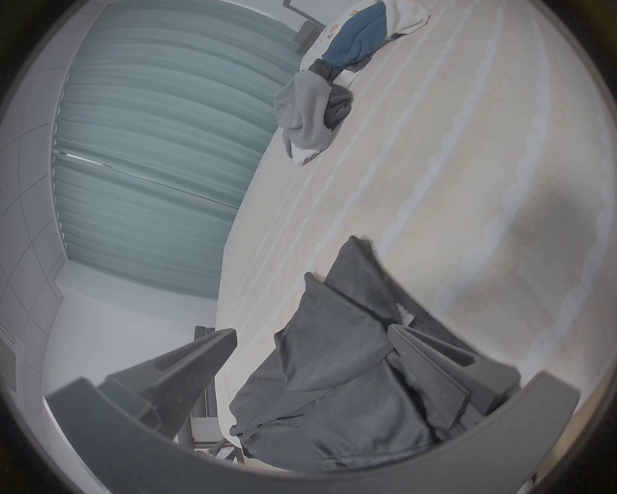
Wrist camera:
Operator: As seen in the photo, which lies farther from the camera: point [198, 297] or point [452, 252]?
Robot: point [198, 297]
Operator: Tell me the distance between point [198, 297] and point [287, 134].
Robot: about 272.8 centimeters
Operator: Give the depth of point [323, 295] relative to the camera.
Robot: about 20.1 centimeters
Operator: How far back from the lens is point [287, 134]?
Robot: about 38.5 centimeters
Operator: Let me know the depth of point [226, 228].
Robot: about 165.5 centimeters
